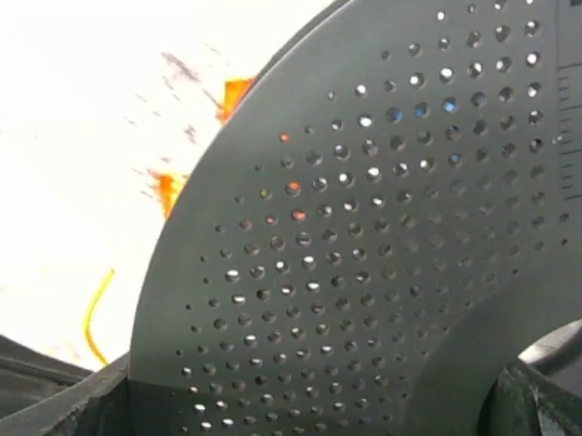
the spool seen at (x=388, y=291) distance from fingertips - 50 mm
